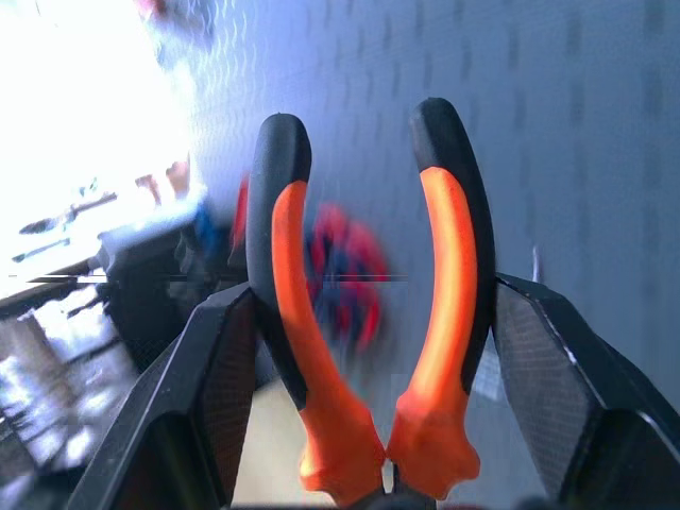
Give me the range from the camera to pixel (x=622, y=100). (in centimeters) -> 13.1
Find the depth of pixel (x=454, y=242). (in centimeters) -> 9.3
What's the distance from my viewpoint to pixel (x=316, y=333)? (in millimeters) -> 90
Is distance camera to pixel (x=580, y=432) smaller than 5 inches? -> yep
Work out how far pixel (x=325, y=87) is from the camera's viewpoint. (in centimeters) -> 25.8
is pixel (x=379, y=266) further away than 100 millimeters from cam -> yep
